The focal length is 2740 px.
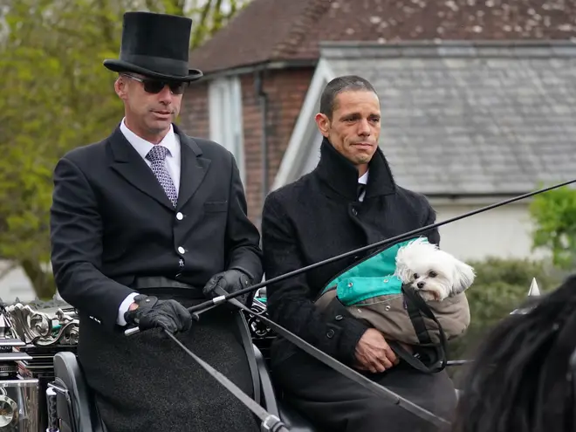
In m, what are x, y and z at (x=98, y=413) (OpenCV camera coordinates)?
(-0.65, 0.67, 9.36)

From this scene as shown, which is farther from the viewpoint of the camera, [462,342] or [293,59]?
[293,59]

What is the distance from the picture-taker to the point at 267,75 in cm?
3962

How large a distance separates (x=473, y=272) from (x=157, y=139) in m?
1.35

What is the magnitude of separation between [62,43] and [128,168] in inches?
1134

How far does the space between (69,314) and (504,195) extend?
72.0ft

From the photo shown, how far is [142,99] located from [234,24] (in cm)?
3580

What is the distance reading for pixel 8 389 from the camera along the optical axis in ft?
32.1

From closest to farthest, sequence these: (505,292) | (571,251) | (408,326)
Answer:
(408,326) < (505,292) < (571,251)

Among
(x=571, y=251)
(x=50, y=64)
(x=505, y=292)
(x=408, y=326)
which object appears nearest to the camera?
(x=408, y=326)

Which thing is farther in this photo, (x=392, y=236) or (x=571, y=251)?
(x=571, y=251)

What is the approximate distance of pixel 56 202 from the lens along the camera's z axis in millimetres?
9500

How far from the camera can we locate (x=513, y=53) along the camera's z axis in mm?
37312

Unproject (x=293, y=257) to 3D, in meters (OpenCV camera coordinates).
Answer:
(0.02, 0.14, 9.62)

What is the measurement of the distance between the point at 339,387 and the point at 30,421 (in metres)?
1.31

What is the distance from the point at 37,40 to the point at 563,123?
7534 mm

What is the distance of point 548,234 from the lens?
2780 cm

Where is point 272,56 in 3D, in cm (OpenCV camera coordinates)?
(-22, -226, 3878)

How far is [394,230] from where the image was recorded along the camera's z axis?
9.72 meters

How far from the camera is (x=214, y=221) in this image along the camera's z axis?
9828 mm

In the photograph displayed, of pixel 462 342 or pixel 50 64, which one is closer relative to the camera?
pixel 462 342

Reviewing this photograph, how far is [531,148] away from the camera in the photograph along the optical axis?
3431 centimetres

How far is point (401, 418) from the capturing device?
8750 millimetres
